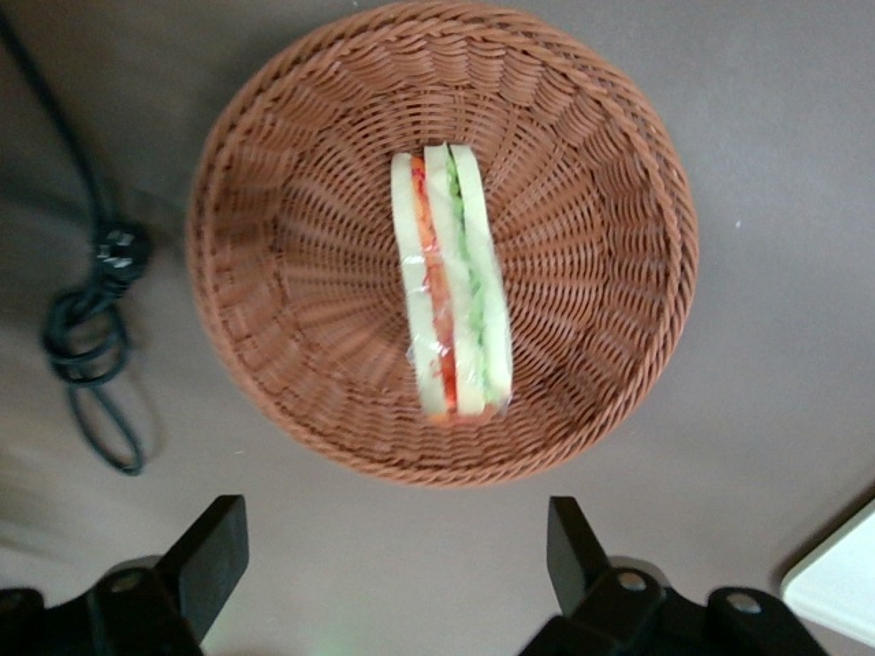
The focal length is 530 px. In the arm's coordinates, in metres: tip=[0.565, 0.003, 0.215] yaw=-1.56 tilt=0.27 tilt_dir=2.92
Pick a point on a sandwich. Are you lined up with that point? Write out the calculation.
Sandwich: at (451, 272)
Spot straight below the gripper: (429, 346)
Offset right in the image: about 0.010 m
Offset up in the image: about 0.031 m
Image right, in the arm's axes = (cos(yaw), sin(yaw)) = (cos(-1.56), sin(-1.56)) = (0.011, -1.000)
Image up, in the arm's axes = (-sin(yaw), cos(yaw)) = (1.000, 0.011)
Move = offset right * image right + offset up * image up = 0.010 * (0.011, -1.000) + 0.031 * (1.000, 0.011) = (0.031, -0.010) m
Target = tip + move = (0.565, 0.003) + (0.031, -0.010) = (0.596, -0.007) m
Distance to move = sqrt(0.031^2 + (-0.010)^2) = 0.033 m
Lined up (within 0.02 m)? 0.033 >= 0.02, so no
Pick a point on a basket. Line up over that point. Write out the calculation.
Basket: at (293, 258)
Spot straight below the gripper: (429, 346)
Offset right in the image: about -0.097 m
Offset up in the image: about 0.016 m
Image right, in the arm's axes = (cos(yaw), sin(yaw)) = (cos(-1.56), sin(-1.56)) = (0.011, -1.000)
Image up, in the arm's axes = (-sin(yaw), cos(yaw)) = (1.000, 0.011)
Move = offset right * image right + offset up * image up = -0.097 * (0.011, -1.000) + 0.016 * (1.000, 0.011) = (0.015, 0.097) m
Target = tip + move = (0.565, 0.003) + (0.015, 0.097) = (0.580, 0.100) m
Distance to move = sqrt(0.015^2 + 0.097^2) = 0.098 m
Lined up to begin with (within 0.02 m)? 0.098 >= 0.02, so no
